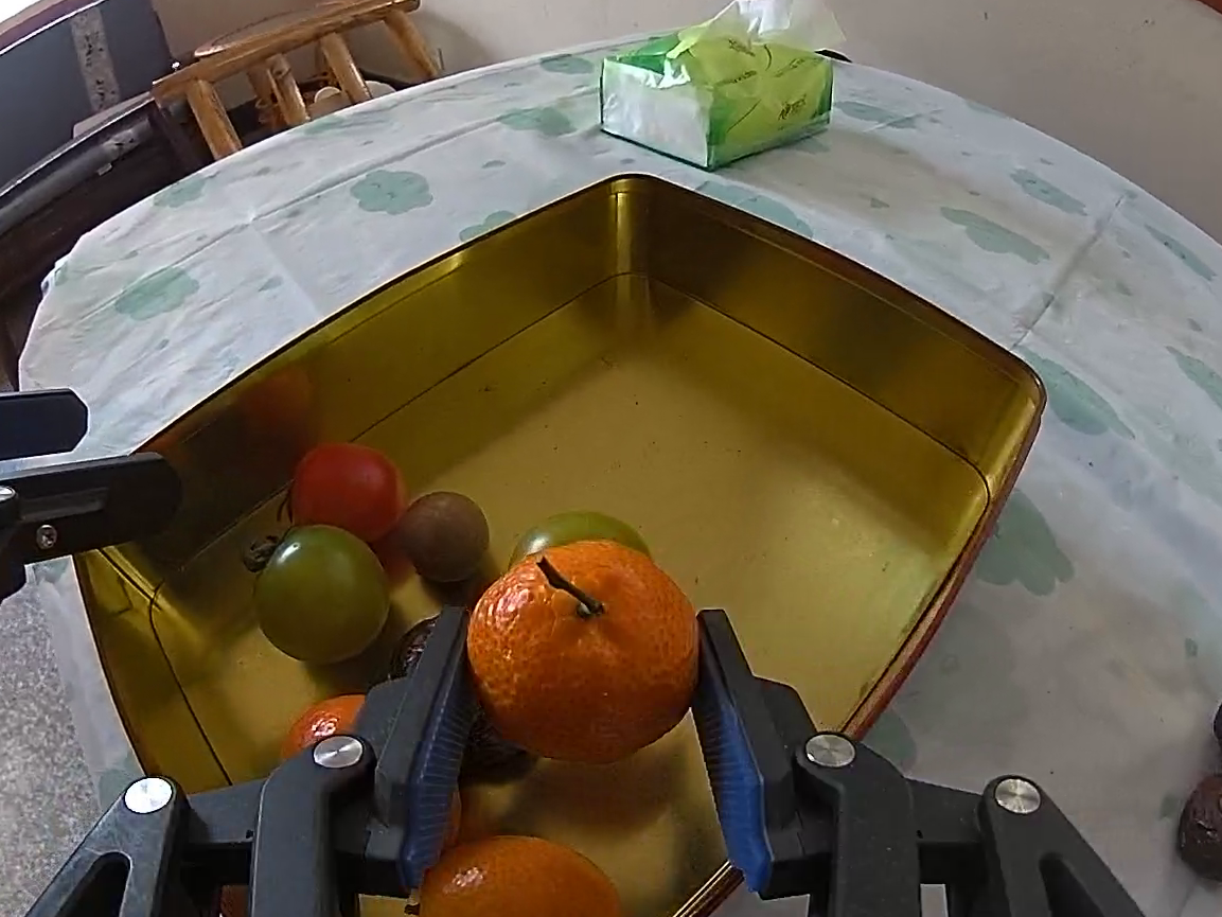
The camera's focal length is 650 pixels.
From the camera, which is not to the right of the other, the green tissue pack or the red tomato near 349,492?
The red tomato
Is the green tissue pack the wrong answer to 'which is more to the right in this image, the green tissue pack or the brown round fruit near 447,535?'
No
Is a small rightward camera yaw a good way to centre the red tomato near 349,492?
No
